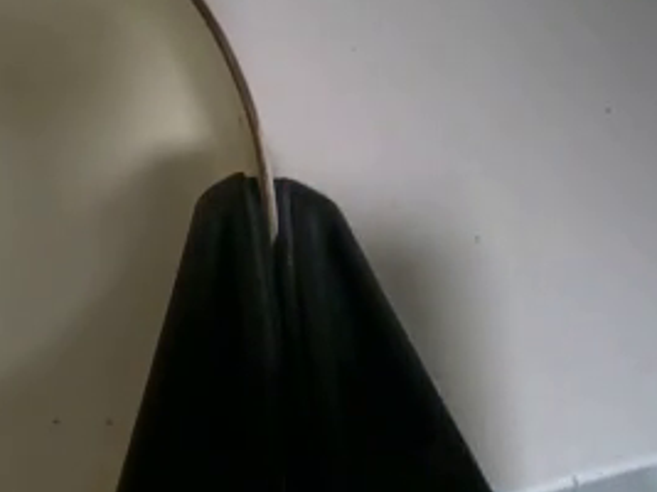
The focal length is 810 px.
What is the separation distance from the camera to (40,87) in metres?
0.158

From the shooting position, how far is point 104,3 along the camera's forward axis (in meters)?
0.150

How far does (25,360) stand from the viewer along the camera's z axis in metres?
0.162

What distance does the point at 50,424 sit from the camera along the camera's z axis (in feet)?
0.525

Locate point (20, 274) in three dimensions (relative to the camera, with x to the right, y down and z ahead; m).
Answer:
(-0.065, 0.006, 0.163)

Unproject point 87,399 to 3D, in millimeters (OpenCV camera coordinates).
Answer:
(-49, 31, 159)

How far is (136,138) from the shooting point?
0.510 ft

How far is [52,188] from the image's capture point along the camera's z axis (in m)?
0.162

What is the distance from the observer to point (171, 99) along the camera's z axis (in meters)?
0.151

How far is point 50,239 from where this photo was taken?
16.2cm

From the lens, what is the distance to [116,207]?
159 millimetres

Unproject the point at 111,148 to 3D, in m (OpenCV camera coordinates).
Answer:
(-0.044, -0.020, 0.158)
